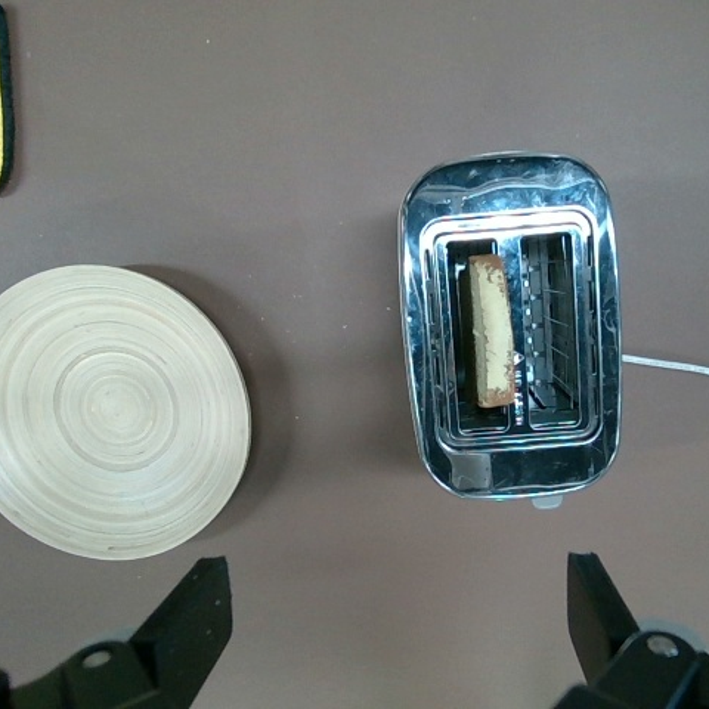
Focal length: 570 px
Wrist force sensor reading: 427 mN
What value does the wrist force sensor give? 427 mN
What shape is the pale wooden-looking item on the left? Round, like a disc
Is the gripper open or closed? It is open
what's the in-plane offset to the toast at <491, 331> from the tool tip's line right: 1.9 inches, then up: 2.0 inches
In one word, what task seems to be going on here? Toasting
